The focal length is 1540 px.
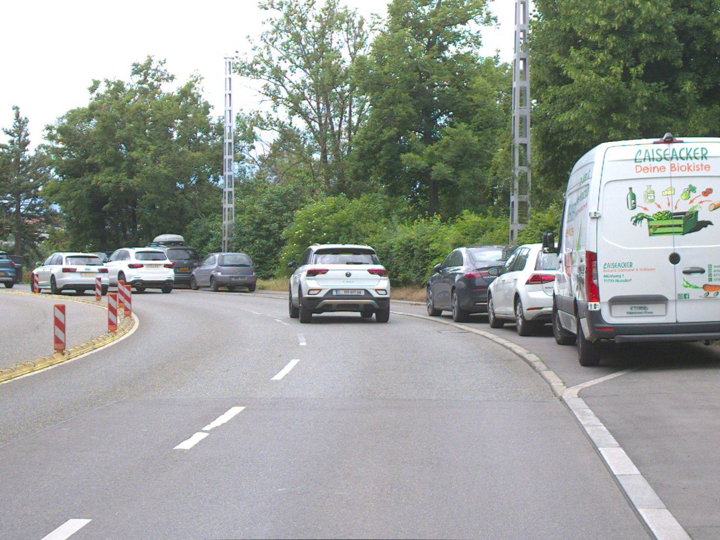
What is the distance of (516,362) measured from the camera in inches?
782

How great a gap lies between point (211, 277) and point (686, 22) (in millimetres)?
28292

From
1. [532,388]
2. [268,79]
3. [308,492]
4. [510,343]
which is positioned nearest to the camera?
[308,492]

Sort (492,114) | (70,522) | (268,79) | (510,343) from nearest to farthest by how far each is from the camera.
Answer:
(70,522) < (510,343) < (492,114) < (268,79)

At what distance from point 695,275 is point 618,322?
0.97 meters

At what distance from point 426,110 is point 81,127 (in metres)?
23.8

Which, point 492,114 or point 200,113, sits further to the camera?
point 200,113

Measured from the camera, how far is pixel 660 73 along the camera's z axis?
34340 mm

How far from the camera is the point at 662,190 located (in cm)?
1720

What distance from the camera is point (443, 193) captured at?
5192 centimetres

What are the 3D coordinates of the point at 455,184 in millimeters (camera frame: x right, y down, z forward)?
(3256, -2895, 52708)

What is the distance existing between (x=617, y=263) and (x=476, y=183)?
31099 millimetres

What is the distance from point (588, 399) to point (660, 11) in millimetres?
19185

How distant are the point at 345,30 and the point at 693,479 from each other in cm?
5754

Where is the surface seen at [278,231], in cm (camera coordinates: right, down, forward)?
(-315, -146, 5964)

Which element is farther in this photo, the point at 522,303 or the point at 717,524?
the point at 522,303

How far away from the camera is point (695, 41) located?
3363 centimetres

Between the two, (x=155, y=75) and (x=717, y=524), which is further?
(x=155, y=75)

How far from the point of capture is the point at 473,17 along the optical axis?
5144 centimetres

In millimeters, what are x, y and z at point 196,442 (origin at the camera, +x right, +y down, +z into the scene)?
(-1258, 1318, 11856)

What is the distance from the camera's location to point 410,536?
8122 millimetres

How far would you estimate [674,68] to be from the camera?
34508mm

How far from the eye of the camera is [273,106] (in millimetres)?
71601
